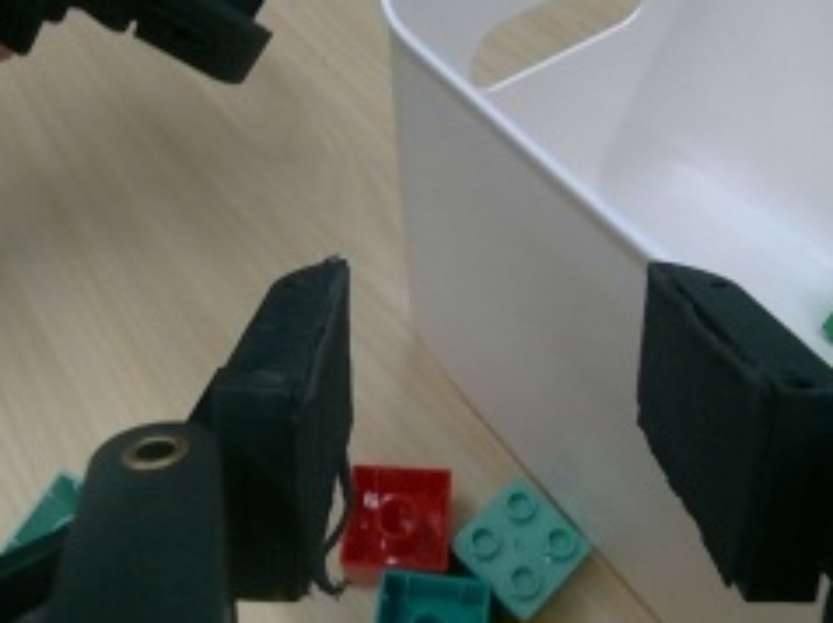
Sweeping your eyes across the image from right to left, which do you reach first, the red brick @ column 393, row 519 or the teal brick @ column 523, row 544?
The teal brick

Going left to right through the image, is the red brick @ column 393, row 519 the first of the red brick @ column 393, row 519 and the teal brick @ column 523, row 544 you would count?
Yes

